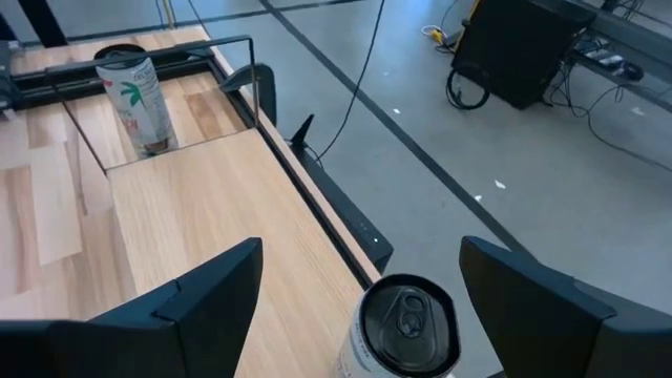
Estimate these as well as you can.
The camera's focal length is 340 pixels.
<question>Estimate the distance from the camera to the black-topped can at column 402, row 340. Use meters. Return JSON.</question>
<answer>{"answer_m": 0.165}</answer>
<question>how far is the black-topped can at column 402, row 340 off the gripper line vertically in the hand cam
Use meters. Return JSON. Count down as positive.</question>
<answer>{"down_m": 0.071}</answer>
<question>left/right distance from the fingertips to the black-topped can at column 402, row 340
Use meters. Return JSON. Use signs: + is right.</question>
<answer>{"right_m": 0.023}</answer>
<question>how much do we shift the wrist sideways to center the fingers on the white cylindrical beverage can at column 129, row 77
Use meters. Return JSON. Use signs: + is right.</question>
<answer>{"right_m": -0.237}</answer>
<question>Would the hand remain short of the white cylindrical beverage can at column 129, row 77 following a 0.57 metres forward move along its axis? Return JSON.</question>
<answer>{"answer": false}</answer>
